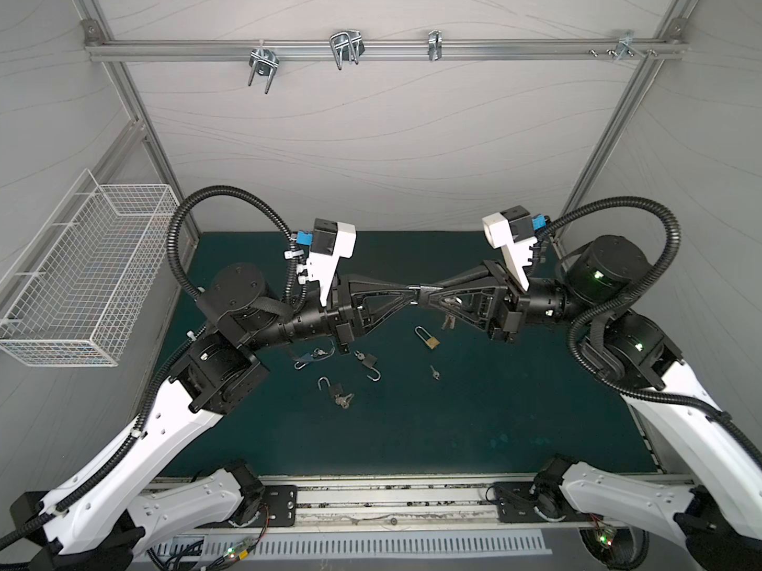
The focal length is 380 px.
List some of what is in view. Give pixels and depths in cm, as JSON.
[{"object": "black padlock open shackle", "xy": [370, 360], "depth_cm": 95.0}, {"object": "brass padlock", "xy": [432, 342], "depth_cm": 98.0}, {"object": "black padlock with keys", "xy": [344, 399], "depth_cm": 88.5}]
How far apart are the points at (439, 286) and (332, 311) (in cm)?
13.6
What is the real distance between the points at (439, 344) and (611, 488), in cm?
46.9
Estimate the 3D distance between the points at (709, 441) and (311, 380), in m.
0.721
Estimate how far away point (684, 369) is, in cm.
42.3
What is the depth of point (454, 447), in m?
0.832
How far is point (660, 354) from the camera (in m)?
0.433
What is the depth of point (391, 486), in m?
0.786
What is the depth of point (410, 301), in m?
0.463
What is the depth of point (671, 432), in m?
0.419
